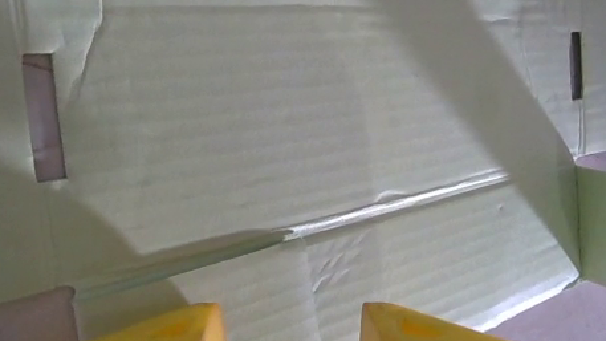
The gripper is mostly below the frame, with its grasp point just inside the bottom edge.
Tell me the sideways offset of the creased card at <293, 52> relative to the end effector. Use cm. Tell me briefly.

Close to 0.1 cm right.

How far in the gripper's pointing direction does the creased card at <293, 52> lie beyond the fingertips in cm? Tell me briefly.

The creased card at <293, 52>: 3.4 cm.

